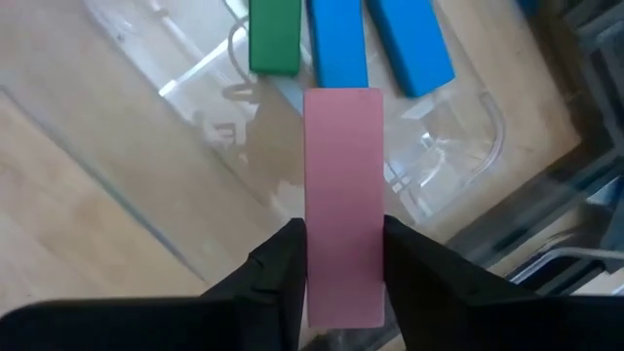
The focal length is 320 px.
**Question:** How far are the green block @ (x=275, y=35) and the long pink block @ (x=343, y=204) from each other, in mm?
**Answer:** About 96 mm.

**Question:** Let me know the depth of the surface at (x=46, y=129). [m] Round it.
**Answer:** About 0.16 m.

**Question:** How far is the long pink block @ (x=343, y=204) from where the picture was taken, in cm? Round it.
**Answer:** About 9 cm.

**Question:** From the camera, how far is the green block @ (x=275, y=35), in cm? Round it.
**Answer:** About 15 cm.

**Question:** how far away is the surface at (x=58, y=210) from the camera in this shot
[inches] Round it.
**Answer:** About 7 in.

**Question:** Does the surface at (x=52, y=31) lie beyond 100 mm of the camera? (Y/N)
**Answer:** Y.

